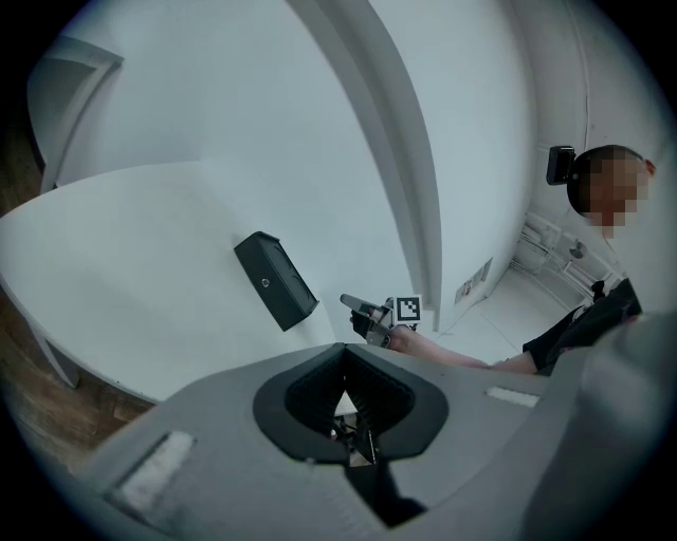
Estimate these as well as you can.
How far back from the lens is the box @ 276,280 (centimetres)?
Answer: 36.3 centimetres
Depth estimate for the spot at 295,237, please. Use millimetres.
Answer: 644 millimetres
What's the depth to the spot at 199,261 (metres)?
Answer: 0.240 metres
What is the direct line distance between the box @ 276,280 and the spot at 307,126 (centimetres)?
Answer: 50.9 centimetres
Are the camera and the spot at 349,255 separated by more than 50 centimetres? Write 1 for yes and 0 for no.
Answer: 1
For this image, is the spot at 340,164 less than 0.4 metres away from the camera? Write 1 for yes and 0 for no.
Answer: 0
